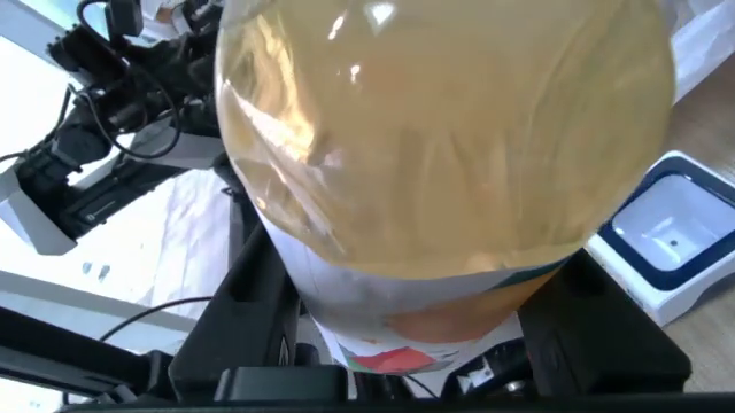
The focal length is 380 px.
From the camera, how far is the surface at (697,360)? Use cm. 27.8 centimeters
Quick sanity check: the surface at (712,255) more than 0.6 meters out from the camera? Nope
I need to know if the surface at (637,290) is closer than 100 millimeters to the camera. Nope
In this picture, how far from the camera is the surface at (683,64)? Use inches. 12.4 inches
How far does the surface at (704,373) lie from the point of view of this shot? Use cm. 27.2 centimeters
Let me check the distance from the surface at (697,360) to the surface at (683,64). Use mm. 238 millimeters
